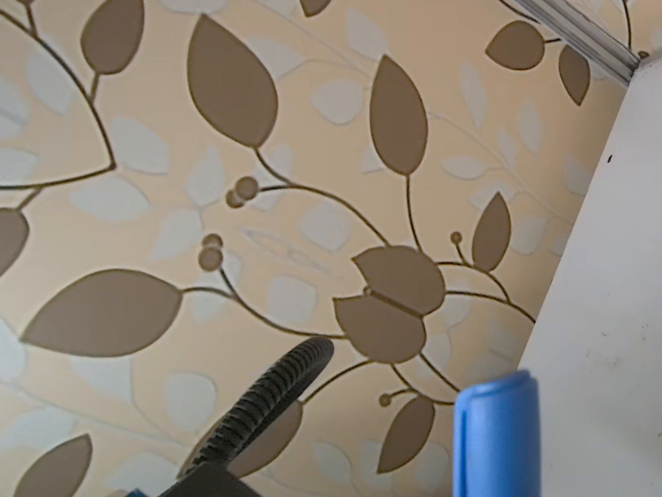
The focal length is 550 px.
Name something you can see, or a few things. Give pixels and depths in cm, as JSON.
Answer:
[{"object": "blue pen cap", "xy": [496, 447], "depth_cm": 8.3}]

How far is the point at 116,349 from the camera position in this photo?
2.431 feet

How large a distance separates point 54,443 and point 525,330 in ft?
1.941

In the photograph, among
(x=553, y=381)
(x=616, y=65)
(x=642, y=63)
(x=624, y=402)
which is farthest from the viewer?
(x=616, y=65)

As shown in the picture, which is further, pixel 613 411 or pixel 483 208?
pixel 483 208

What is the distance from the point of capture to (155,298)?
74.4 centimetres

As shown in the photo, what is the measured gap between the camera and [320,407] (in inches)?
29.94

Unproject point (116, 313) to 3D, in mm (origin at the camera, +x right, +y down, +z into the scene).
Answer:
(-230, 70, 741)

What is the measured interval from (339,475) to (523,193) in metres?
0.455

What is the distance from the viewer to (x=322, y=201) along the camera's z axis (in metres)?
0.760

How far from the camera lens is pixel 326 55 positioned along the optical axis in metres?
0.761

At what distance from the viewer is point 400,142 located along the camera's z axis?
30.29 inches

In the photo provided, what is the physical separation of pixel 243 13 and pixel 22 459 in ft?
1.774

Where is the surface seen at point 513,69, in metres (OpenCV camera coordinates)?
(0.275, -0.255, 0.784)

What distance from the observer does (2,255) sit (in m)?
0.732

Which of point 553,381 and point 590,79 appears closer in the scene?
point 553,381

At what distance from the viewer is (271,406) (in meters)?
0.201

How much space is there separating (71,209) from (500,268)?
53.2cm
